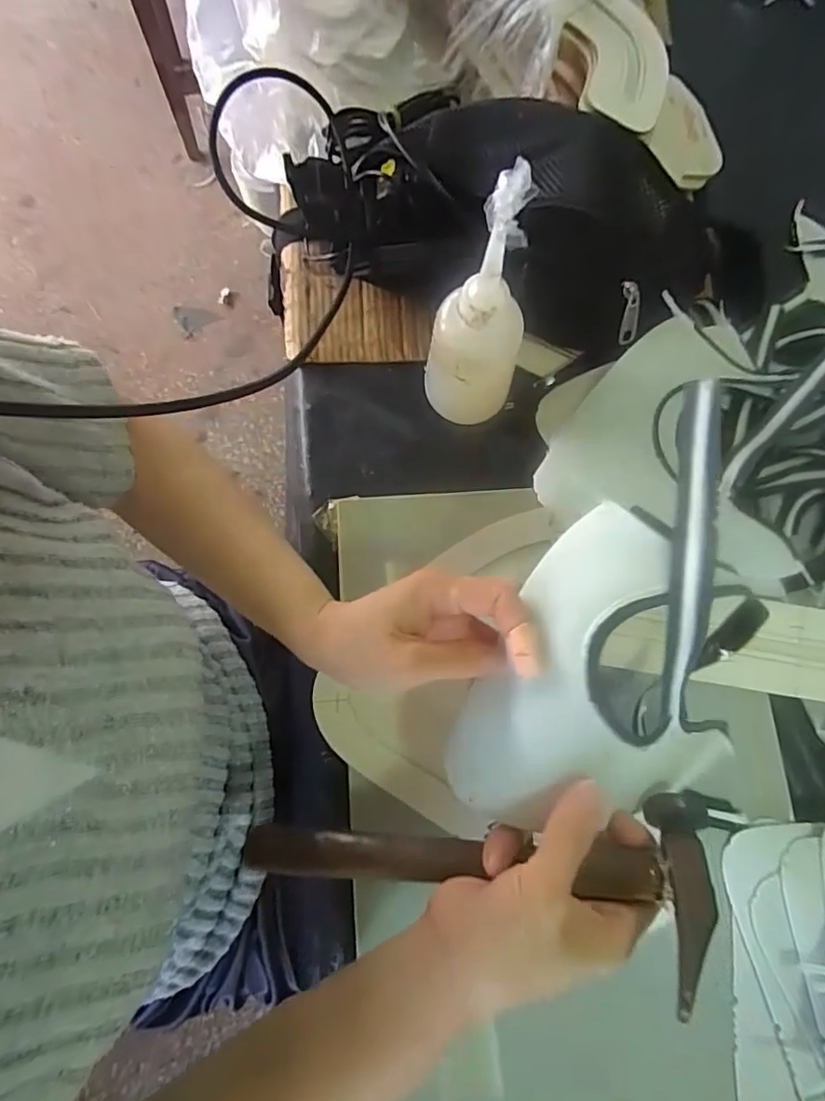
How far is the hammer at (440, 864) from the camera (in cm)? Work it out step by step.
Edge pixels: (248, 833), (697, 994)
True size parallel to the image plane: about 25.3 cm
Size in pixels = sqrt((697 - 248)^2 + (994 - 833)^2) = 477 px
Focal length: about 550 px
Depth = focal length * true size / size in pixels = 550 * 25.3 / 477 = 29.2 cm
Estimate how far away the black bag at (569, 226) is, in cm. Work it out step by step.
Edge pixels: (287, 164), (696, 296)
True size parallel to the image plane: about 32.2 cm
Size in pixels = sqrt((696 - 287)^2 + (296 - 164)^2) = 430 px
Depth = focal length * true size / size in pixels = 550 * 32.2 / 430 = 41.2 cm
